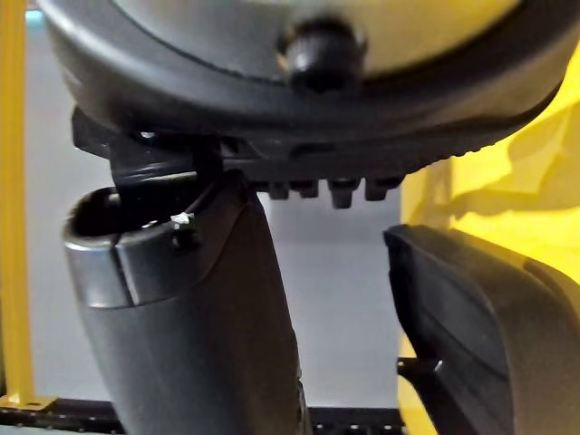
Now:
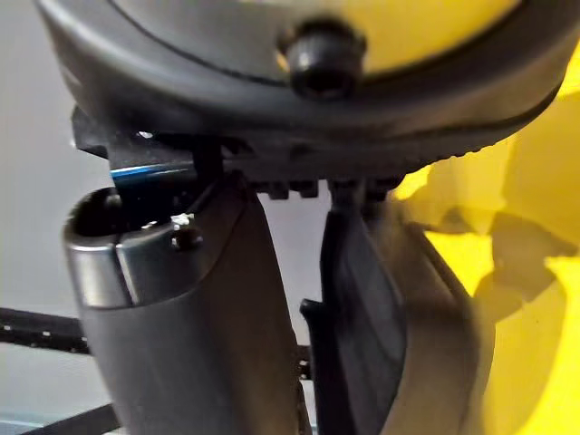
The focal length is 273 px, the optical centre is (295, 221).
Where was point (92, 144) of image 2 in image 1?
on the gripper
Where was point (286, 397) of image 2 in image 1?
on the gripper
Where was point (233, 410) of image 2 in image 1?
on the gripper
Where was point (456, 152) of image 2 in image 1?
on the gripper
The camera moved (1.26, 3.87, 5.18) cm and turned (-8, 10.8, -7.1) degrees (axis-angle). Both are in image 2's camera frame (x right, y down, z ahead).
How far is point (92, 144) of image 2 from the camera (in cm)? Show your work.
In image 1: it moves with the camera, so can't triangulate
Estimated depth ≈ 6.5 cm
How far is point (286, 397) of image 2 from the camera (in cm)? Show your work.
In image 1: it moves with the camera, so can't triangulate
Estimated depth ≈ 7.7 cm
